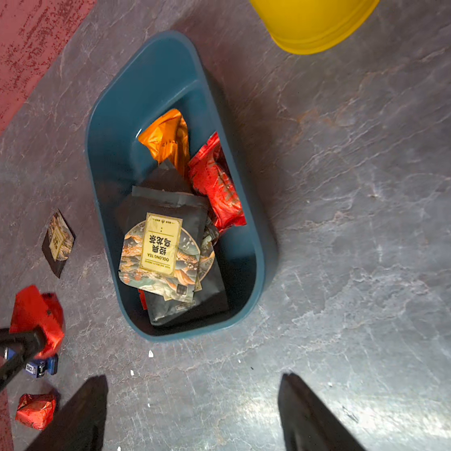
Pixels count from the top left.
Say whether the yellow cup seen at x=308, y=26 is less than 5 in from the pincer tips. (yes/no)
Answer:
No
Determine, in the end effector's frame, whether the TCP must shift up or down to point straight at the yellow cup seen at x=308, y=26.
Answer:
Up
